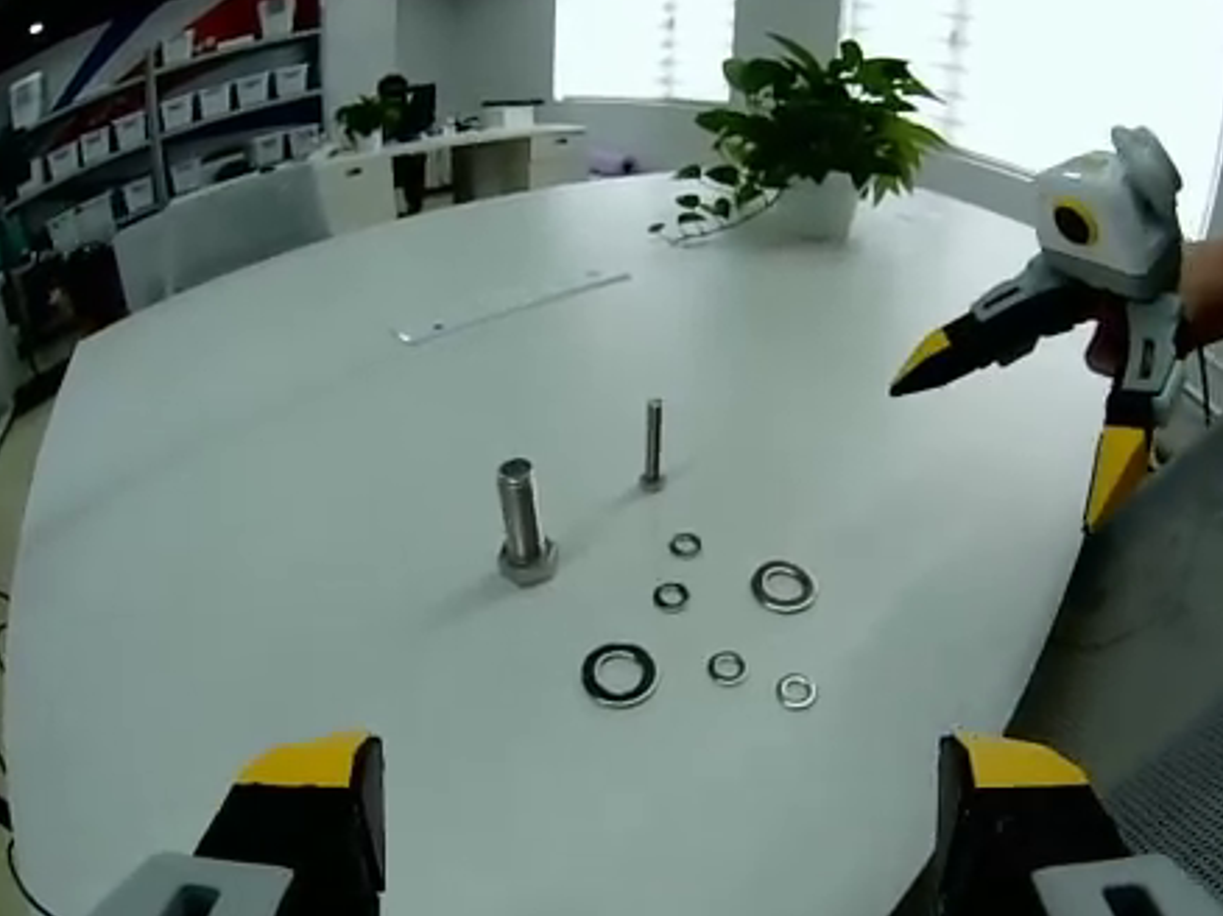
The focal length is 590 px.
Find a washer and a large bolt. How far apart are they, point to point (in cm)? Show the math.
Washer: pixel (601, 696), depth ≈ 26.2 cm
Large bolt: pixel (529, 557), depth ≈ 30.7 cm
Difference across the image ≈ 7.3 cm
Depth difference = 30.7 - 26.2 = 4.5 cm
Distance = sqrt(difference across the image^2 + depth difference^2) = sqrt(7.3^2 + 4.5^2) = 8.6 cm
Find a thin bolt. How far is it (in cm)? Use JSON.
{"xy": [651, 448], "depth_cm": 36.4}
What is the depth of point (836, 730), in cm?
24.9
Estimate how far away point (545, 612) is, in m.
0.300
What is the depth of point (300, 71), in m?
2.915
